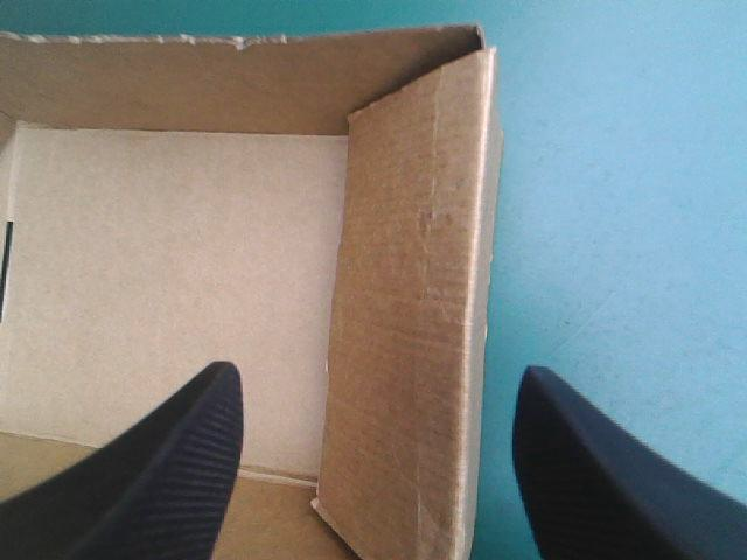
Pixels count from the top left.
How deep is the box at column 269, row 204 relative to the fingertips, in the gripper's pointing direction? (Unit: cm)
18.5 cm.
How far should the hand move laterally to line up with the box at column 269, row 204? (Unit: cm)
5.5 cm to the left.
